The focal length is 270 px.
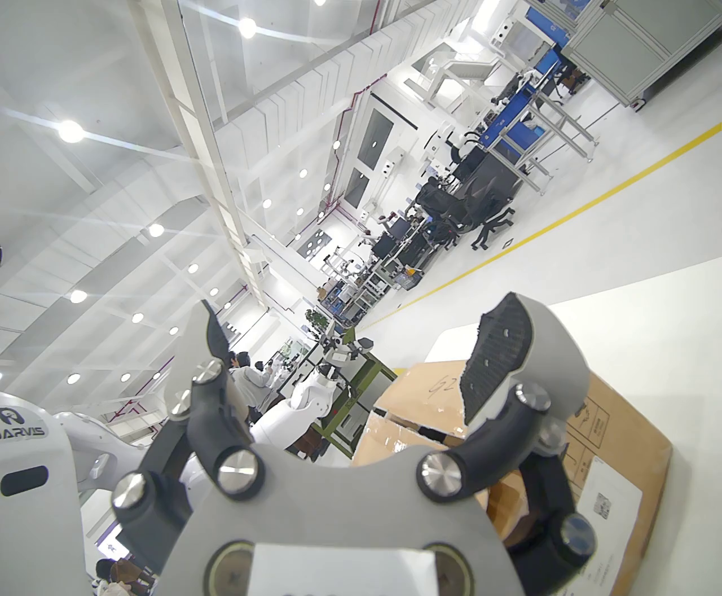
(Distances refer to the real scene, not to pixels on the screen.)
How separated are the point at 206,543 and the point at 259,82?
4689 mm

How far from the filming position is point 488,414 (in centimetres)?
7.7

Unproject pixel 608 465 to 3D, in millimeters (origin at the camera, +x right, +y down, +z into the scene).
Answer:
(225, 146, 206)

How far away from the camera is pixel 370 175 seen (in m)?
6.483

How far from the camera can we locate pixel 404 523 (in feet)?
0.162

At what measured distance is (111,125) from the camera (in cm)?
266.8

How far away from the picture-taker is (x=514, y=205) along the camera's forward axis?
354.8cm

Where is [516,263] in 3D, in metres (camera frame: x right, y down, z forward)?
(1.559, -0.272, 2.374)

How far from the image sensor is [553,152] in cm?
344.6

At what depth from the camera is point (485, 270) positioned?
2884 mm

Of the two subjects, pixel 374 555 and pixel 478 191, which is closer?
pixel 374 555

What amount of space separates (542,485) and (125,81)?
3.921 m

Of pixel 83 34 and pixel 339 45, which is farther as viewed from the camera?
pixel 339 45

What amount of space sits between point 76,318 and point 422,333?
4.804m

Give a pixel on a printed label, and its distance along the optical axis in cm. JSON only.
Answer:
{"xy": [612, 496], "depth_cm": 19.9}

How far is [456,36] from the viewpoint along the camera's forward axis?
513.0cm

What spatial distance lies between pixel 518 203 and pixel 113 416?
27.030 feet
